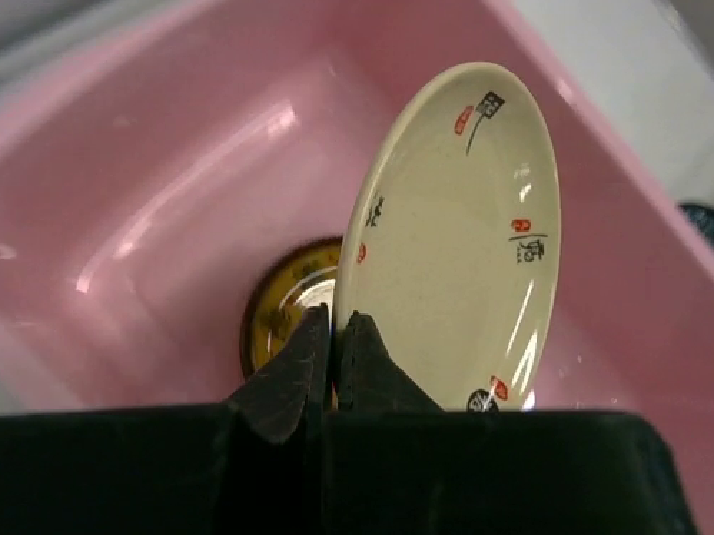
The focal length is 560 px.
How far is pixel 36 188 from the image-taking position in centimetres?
26.1

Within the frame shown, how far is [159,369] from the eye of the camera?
35.9cm

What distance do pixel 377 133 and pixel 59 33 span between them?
0.757 feet

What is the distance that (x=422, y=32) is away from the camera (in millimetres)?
367

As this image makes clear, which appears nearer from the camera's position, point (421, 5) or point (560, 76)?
point (560, 76)

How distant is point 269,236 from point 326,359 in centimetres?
29.7

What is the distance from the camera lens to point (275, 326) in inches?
14.36

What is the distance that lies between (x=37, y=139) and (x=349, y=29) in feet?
0.791

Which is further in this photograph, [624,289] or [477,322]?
[624,289]

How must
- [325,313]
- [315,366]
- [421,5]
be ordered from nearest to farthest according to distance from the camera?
[315,366] → [325,313] → [421,5]

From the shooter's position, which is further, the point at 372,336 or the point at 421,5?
the point at 421,5

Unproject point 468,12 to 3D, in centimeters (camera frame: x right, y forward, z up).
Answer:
(6.8, 33.4, 15.5)

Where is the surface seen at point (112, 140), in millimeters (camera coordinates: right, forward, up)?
(-124, 286, 64)

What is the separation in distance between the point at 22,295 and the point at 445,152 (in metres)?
0.217

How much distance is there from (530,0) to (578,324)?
0.305 m

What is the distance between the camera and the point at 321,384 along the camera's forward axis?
0.095 metres

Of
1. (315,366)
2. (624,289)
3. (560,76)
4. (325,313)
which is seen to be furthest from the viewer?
(624,289)

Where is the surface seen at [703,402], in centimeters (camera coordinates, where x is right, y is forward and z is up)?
(24.6, 38.8, -9.6)

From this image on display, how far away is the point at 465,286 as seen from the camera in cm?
18.6

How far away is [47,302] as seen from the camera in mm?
334

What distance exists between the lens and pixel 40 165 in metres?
0.249

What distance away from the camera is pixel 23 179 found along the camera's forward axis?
246 millimetres

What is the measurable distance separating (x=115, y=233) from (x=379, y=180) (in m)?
0.270
